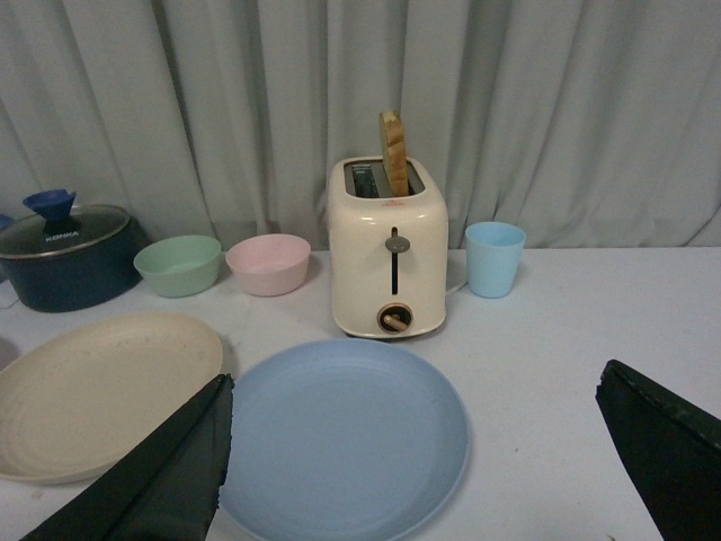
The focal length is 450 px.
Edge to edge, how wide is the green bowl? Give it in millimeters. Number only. 111
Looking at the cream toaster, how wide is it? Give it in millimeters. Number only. 124
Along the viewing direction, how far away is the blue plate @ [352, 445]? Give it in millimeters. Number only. 392
